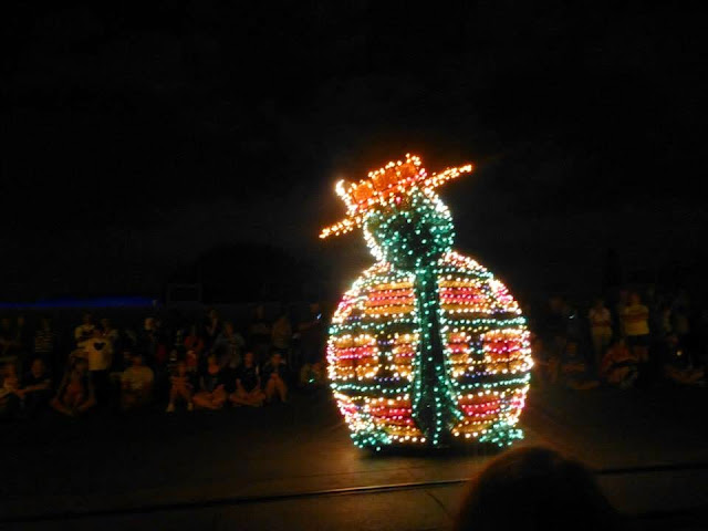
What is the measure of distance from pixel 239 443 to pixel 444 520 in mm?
3693

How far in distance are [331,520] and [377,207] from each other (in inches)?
124

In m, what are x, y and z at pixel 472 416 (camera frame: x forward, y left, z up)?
(6.81, -1.18, -1.49)

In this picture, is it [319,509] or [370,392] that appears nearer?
[319,509]

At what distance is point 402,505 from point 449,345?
5.60 ft

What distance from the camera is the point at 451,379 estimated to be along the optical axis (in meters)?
6.71

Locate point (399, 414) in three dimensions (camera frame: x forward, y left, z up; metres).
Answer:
(6.84, -0.46, -1.48)

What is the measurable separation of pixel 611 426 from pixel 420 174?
4.08 metres

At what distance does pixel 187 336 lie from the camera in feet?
40.1

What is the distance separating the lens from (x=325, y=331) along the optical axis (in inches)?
529

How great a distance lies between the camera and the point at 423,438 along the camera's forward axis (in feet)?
22.7

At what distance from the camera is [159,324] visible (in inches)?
509

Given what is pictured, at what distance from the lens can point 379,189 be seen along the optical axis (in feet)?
23.5

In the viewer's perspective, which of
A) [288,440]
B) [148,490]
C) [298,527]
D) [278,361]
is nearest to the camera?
[298,527]

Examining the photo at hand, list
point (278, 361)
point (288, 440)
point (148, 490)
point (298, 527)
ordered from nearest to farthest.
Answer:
point (298, 527) → point (148, 490) → point (288, 440) → point (278, 361)

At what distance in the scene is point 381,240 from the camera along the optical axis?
7.10 metres

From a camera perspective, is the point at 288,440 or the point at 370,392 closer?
the point at 370,392

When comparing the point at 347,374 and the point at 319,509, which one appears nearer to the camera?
the point at 319,509

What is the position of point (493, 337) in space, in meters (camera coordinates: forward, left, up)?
(6.85, -1.39, -0.72)

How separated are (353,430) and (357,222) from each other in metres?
2.25

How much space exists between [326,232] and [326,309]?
7078 mm

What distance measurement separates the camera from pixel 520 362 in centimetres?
696

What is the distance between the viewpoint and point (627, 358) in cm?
1142
